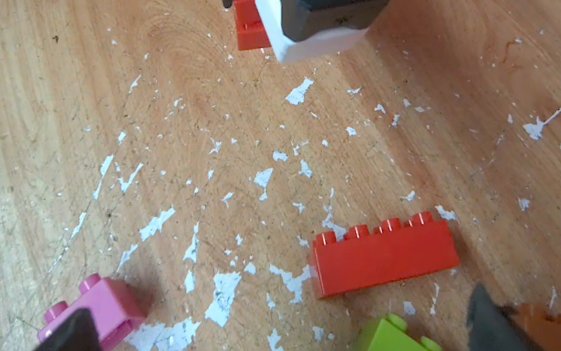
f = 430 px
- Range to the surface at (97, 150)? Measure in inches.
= 9.7
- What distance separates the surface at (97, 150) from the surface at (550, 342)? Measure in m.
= 0.234
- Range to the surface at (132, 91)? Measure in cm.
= 25.6
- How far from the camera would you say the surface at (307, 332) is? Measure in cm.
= 22.6
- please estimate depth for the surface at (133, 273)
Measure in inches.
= 9.1
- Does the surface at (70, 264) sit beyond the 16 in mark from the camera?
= no
